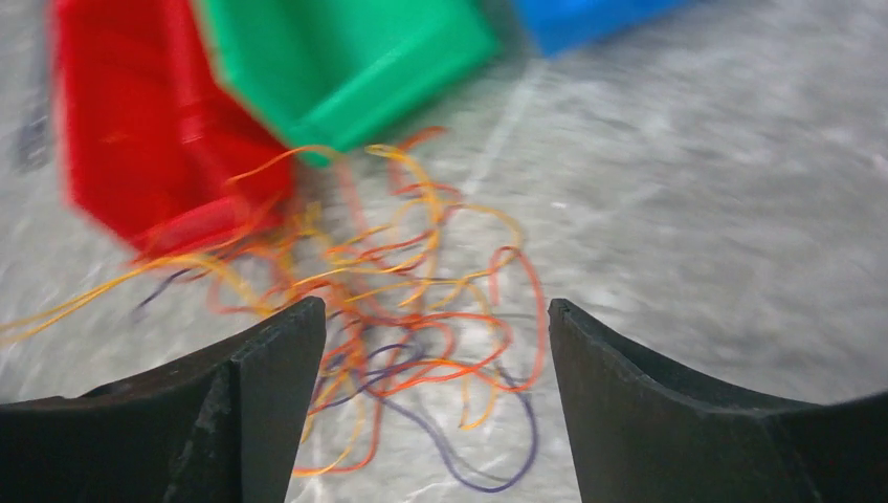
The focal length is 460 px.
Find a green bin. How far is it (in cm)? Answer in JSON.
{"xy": [331, 65], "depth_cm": 29.6}
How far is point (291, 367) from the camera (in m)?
0.118
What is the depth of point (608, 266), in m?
0.222
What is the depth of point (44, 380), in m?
0.420
